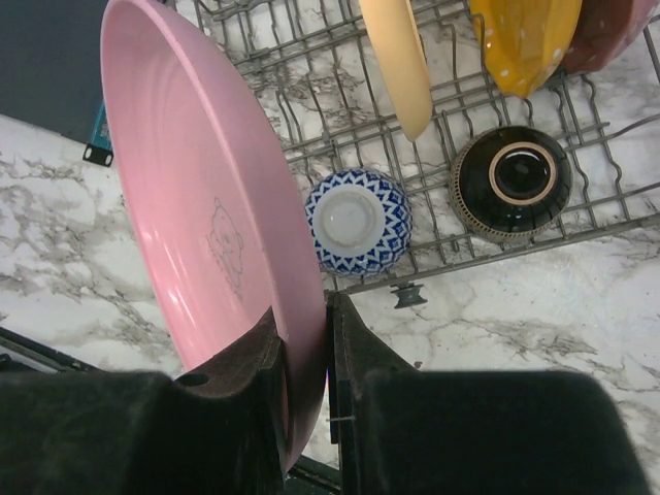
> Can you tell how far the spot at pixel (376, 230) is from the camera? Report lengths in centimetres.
37.5 cm or so.
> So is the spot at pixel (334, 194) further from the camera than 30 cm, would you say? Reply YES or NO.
YES
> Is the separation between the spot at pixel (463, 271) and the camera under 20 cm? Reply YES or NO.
NO
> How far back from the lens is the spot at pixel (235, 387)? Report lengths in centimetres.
The depth is 6.9 cm.
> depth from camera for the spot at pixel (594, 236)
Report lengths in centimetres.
Looks like 38.6 cm.
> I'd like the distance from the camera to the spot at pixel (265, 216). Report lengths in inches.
Close to 3.8 in.
